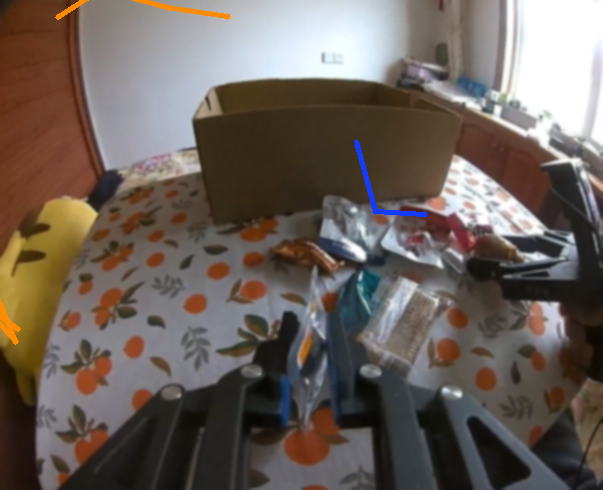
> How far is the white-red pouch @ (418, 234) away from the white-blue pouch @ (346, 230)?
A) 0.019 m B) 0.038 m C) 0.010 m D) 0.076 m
D) 0.076 m
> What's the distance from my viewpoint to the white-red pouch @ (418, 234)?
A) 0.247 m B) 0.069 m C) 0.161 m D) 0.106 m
A) 0.247 m
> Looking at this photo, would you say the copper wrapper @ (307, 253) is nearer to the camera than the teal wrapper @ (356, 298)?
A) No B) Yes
A) No
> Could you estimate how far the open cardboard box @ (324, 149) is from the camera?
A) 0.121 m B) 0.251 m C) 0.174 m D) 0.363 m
B) 0.251 m
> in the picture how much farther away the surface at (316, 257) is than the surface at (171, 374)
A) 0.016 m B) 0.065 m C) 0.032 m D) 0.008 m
B) 0.065 m
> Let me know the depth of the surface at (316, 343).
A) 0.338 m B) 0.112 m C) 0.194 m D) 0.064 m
B) 0.112 m
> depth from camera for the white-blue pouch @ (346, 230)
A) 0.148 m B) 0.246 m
B) 0.246 m
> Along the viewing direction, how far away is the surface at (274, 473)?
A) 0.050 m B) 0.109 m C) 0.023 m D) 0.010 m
B) 0.109 m
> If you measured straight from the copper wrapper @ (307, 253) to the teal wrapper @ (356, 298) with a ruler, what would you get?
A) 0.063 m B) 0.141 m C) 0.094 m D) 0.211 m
A) 0.063 m
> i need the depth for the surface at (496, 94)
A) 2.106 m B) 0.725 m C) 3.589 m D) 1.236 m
D) 1.236 m
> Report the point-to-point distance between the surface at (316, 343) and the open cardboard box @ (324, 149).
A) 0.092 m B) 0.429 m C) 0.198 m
C) 0.198 m
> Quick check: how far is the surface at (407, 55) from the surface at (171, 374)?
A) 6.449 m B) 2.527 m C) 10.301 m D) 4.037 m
B) 2.527 m
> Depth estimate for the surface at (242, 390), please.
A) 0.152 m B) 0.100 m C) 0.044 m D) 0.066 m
D) 0.066 m
